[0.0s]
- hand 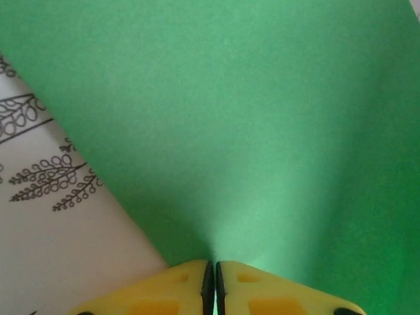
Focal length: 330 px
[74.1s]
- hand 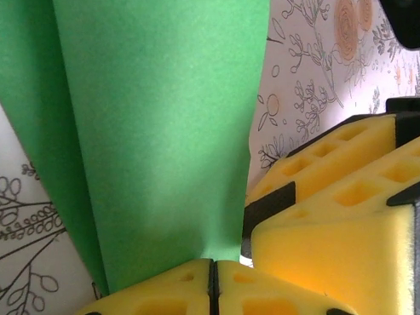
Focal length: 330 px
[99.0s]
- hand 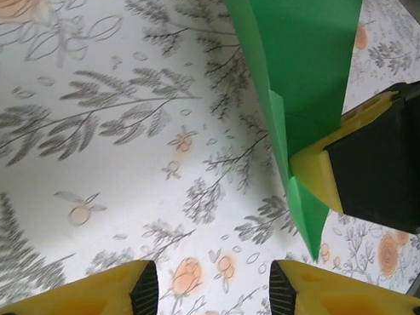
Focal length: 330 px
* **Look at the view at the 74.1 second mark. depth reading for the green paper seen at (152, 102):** 6.6 centimetres
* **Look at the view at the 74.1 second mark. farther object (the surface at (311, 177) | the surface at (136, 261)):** The surface at (311, 177)
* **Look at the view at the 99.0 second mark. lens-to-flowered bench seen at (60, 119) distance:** 13.9 centimetres
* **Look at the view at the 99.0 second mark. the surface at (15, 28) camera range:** 13.1 centimetres
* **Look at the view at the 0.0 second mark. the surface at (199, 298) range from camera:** 6.8 centimetres
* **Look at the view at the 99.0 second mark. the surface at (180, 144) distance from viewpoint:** 17.7 centimetres
